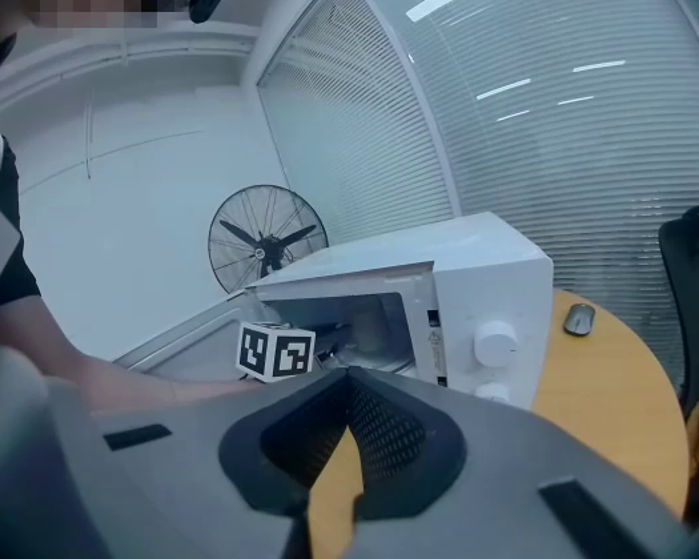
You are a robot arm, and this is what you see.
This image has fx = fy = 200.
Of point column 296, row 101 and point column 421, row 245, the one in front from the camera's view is point column 421, row 245.
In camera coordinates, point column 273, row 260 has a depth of 118.4 centimeters.
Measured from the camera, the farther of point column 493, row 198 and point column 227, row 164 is point column 227, row 164.
